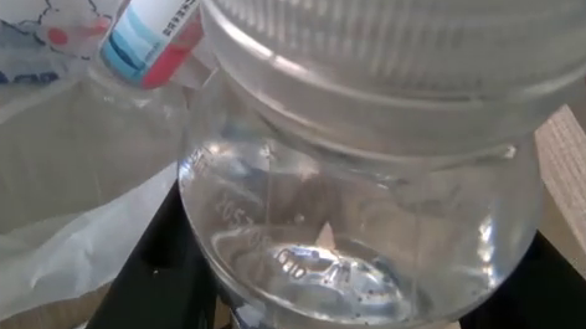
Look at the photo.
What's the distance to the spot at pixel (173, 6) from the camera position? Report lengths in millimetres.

247

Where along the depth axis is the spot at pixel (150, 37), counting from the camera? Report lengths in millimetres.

266

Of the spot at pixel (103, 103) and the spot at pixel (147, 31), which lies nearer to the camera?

spot at pixel (147, 31)

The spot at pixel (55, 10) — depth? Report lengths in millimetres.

313

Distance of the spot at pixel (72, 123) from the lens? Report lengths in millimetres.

298

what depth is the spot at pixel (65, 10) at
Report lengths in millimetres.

318

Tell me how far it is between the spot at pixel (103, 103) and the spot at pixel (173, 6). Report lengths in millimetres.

117

